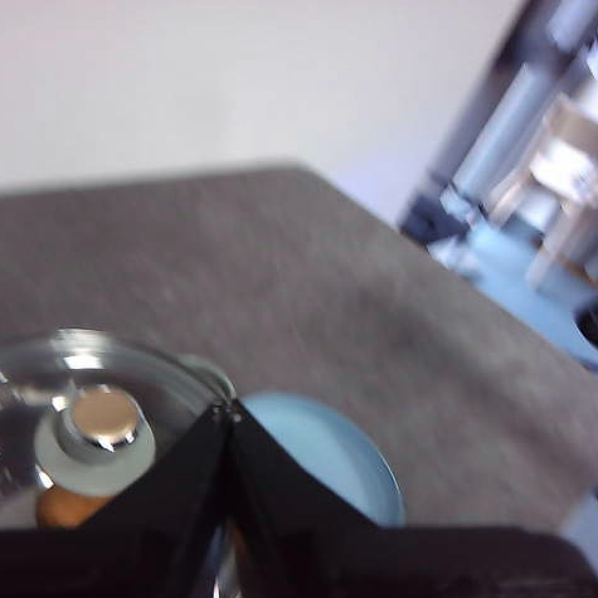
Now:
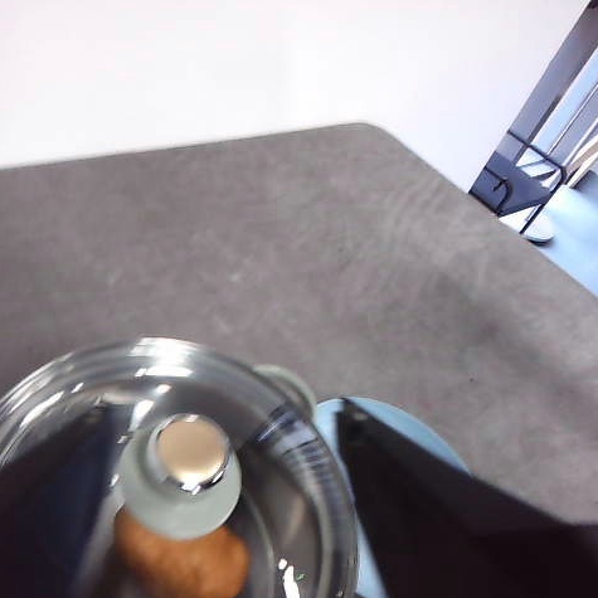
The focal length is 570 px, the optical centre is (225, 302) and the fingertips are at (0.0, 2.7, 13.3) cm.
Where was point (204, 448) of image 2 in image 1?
[117, 414]
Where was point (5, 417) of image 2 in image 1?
out of view
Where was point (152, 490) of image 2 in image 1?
[71, 457]
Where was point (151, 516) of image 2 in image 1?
[70, 479]
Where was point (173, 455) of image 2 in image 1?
[88, 420]
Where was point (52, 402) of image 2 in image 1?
out of view
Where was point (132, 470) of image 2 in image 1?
[50, 440]
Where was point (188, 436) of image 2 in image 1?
[102, 404]
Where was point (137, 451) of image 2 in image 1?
[54, 422]
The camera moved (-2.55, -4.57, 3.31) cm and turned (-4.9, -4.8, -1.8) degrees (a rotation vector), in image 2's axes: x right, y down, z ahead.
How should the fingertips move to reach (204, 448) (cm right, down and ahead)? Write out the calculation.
Match in image 1: (117, 414)
Lens distortion: small
Without the rotation = (117, 414) rotated by (4.9, 4.8, 1.8) degrees = (164, 360)
Parallax in y = 360 - 448 = -88 px
Pixels from centre = 360 - 302 = 58 px
Depth = (focal length * move down - pixels from centre * move ahead) / parallax = (570 * (-4.57) - 58 * 3.31) / (-88) = (-2604.9 - 191.98) / (-88) = -2796.88 / (-88) = 31.8 cm
Right of the camera = (x - centre x) * depth / focal length = (204 - 225) * 31.8 / 570 = -1.2 cm
Down from the camera = (y - centre y) * depth / focal length = (448 - 302) * 31.8 / 570 = 8.1 cm
From the fingertips = (right, down, depth) - fingertips = (-1.2, 8.1, 31.8) - (0.0, 2.7, 13.3) = (-1.2, 5.4, 18.5) cm
Is that point where the fingertips would close? no
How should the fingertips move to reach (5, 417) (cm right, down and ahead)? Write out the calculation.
Match in image 1: out of view, so can't triangulate
Estimated depth ~ 35.7 cm
Right of the camera = (x - centre x) * depth / focal length = (5 - 225) * 35.7 / 570 = -13.8 cm
Down from the camera = (y - centre y) * depth / focal length = (417 - 302) * 35.7 / 570 = 7.2 cm
From the fingertips = (right, down, depth) - fingertips = (-13.8, 7.2, 35.7) - (0.0, 2.7, 13.3) = (-13.8, 4.5, 22.4) cm
Is that point where the fingertips would close? no
